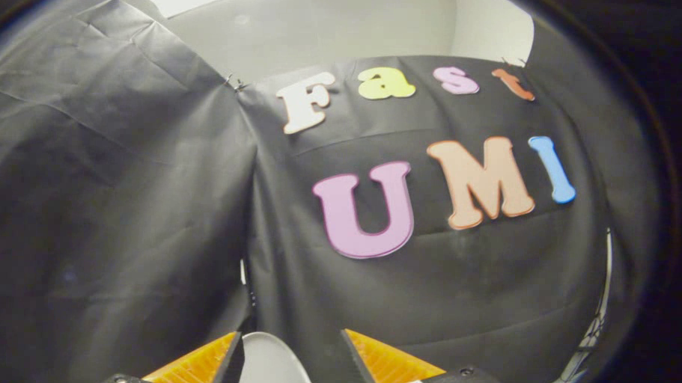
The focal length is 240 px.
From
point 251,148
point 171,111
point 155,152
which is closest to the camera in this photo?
point 155,152

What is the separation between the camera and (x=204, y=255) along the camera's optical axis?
1.697 feet

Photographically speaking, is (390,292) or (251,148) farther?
(251,148)

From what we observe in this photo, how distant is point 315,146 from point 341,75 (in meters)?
0.477

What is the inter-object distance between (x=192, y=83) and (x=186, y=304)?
1001 millimetres

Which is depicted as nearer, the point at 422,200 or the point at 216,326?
the point at 216,326

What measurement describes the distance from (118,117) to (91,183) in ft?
0.851

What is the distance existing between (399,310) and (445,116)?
2.421 feet

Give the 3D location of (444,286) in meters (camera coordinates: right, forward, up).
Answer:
(0.284, 0.544, -0.265)

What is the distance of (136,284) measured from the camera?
320 millimetres

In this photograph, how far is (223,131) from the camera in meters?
0.853

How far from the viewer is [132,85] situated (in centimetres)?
49.1

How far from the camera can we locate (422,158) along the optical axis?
72.1cm

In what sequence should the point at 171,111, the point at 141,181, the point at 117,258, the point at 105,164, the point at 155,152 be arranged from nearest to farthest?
the point at 117,258
the point at 105,164
the point at 141,181
the point at 155,152
the point at 171,111

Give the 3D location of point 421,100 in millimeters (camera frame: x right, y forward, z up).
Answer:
(322, 833, 407)

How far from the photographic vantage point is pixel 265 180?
79.8 cm

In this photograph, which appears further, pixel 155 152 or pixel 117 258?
pixel 155 152

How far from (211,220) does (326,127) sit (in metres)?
0.540

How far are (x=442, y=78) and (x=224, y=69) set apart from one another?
4.725 ft

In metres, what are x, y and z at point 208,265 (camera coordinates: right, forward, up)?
(-0.332, 0.517, -0.210)

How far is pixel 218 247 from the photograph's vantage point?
578mm

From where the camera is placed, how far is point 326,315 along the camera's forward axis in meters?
0.564

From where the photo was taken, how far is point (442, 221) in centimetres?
62.3
